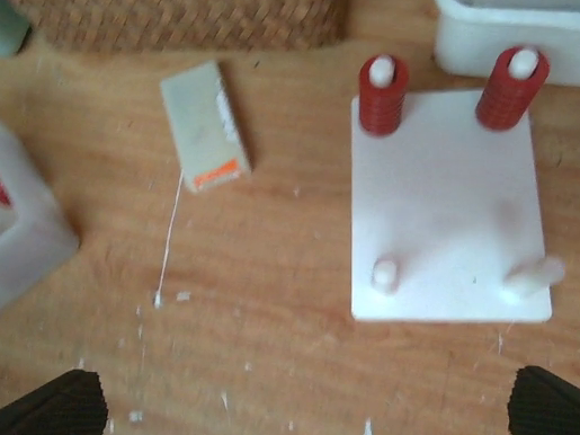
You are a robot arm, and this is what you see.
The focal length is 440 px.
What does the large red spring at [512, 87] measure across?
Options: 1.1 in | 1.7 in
1.1 in
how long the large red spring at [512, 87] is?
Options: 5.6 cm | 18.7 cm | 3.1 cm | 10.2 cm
5.6 cm
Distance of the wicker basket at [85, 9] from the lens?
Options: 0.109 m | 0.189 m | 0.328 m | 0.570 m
0.328 m
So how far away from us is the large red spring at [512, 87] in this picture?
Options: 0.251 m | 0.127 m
0.251 m
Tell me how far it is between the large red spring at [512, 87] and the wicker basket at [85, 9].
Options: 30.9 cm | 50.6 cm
30.9 cm
